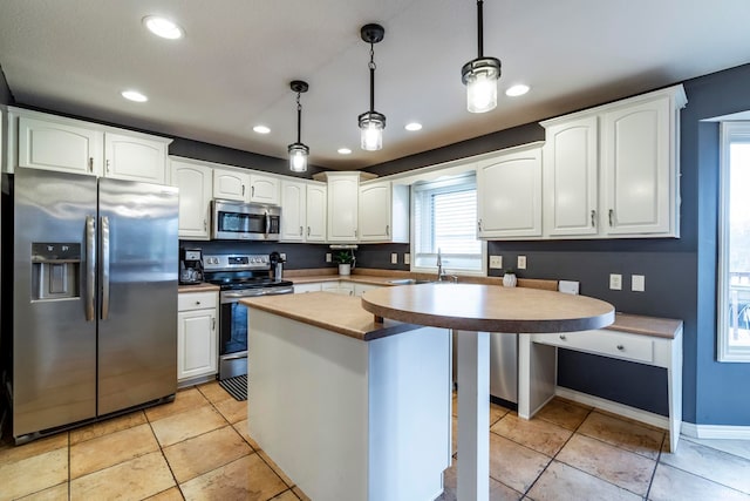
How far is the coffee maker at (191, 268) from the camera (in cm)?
341.2
